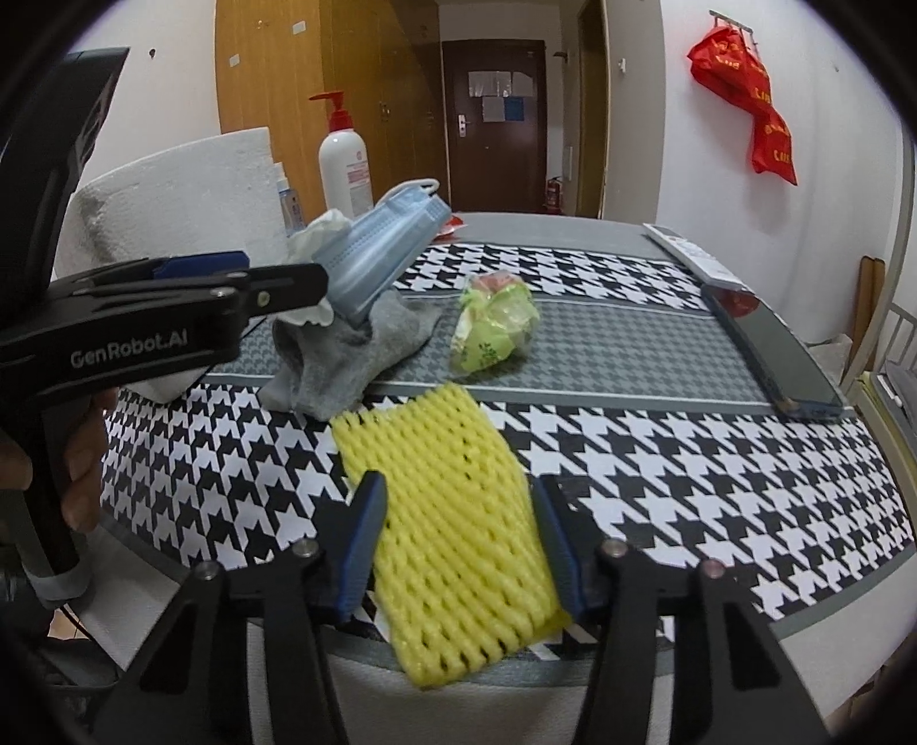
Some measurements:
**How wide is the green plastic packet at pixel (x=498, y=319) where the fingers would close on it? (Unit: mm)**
41

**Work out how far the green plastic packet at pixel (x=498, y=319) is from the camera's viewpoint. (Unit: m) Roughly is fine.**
0.18

